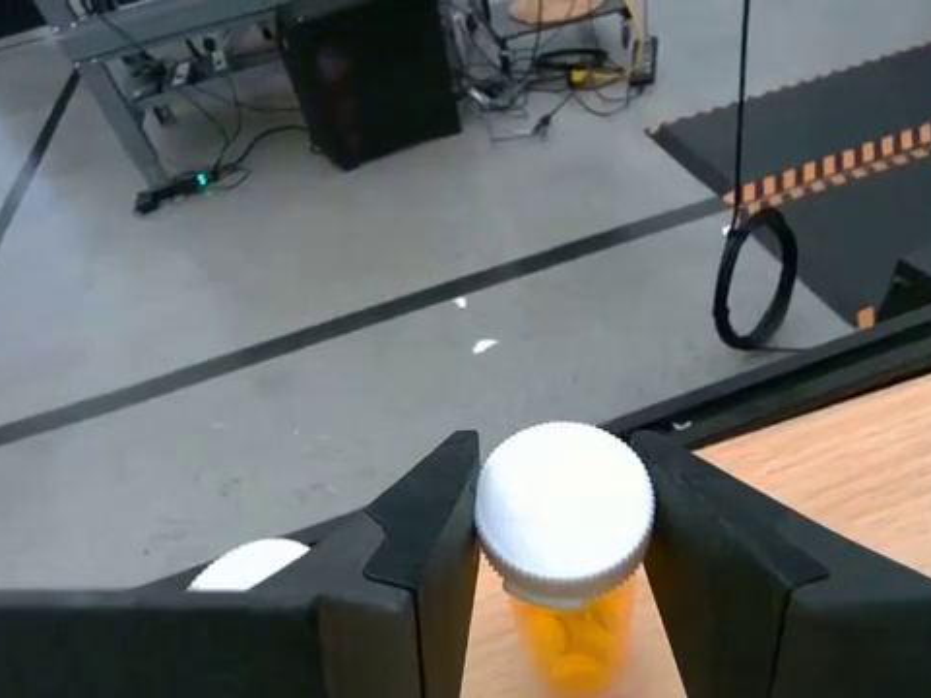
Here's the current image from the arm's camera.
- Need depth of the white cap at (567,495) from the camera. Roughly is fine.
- roughly 0.09 meters
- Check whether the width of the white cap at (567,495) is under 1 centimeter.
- no
